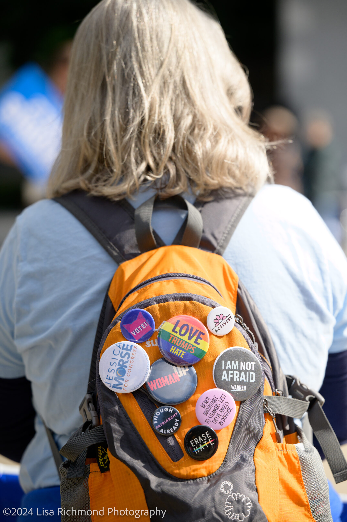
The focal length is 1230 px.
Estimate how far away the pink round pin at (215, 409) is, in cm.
135.1
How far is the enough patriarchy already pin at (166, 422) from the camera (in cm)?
134.8
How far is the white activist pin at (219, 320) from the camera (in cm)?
137.8
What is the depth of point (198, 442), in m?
1.339
